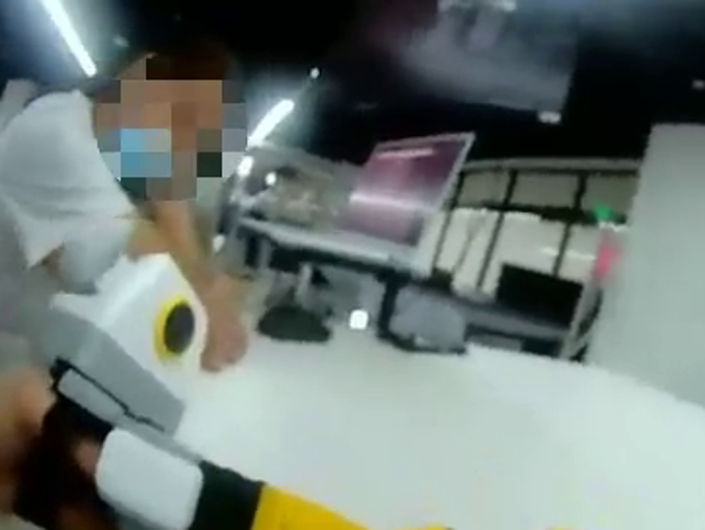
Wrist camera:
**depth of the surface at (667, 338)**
83.7 inches

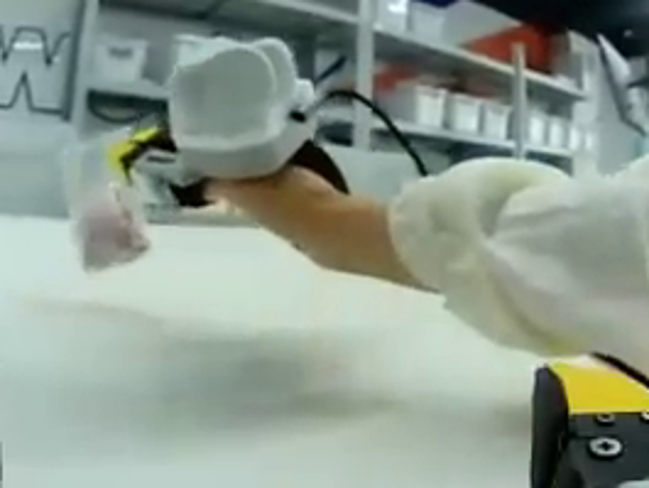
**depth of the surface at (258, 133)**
10.9 inches

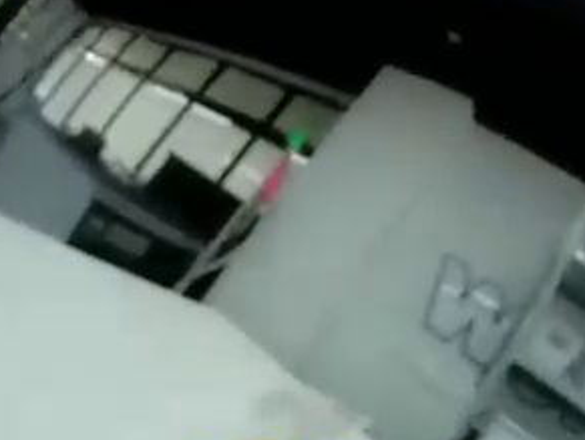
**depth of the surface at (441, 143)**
110.3 inches

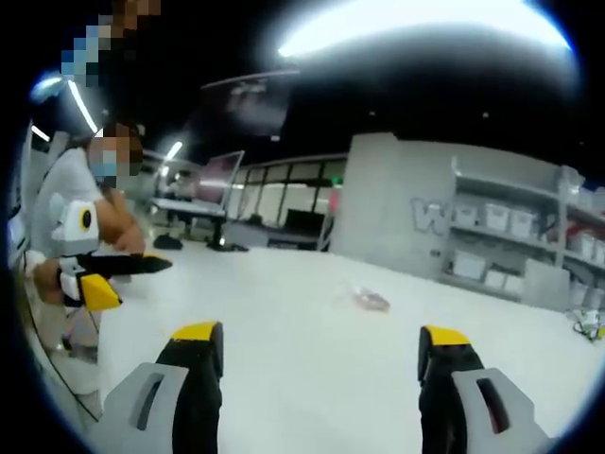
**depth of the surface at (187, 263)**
16.9 inches

